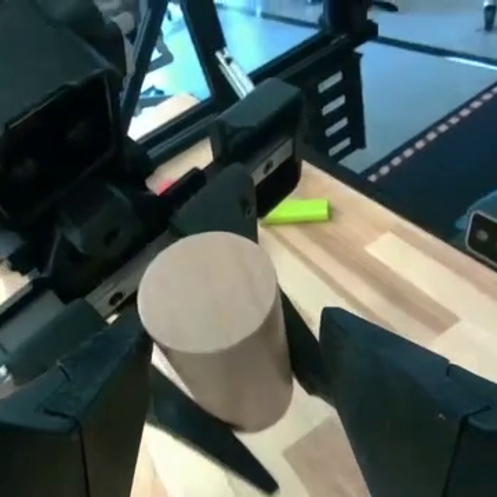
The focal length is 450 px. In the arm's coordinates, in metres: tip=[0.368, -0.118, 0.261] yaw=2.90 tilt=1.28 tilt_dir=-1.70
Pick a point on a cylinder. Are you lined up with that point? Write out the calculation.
Cylinder: at (217, 332)
Spot straight below the gripper: (236, 330)
Gap right in the picture ≈ 0.001 m
Gap up in the picture ≈ -0.015 m
Picture right, in the arm's axes = (cos(yaw), sin(yaw)) = (cos(2.90), sin(2.90)) = (-0.971, 0.239)
Picture up, in the arm's axes = (-sin(yaw), cos(yaw)) = (-0.239, -0.971)
Move = gap right × picture right + gap up × picture up = 0.001 × (-0.971, 0.239) + (-0.015) × (-0.239, -0.971) = (0.003, 0.015) m
Goal = tip + move = (0.368, -0.118) + (0.003, 0.015) = (0.371, -0.103) m
Distance to move = √(0.003² + 0.015²) = 0.015 m
Lined up (within 0.02 m)? 0.015 < 0.02, so yes
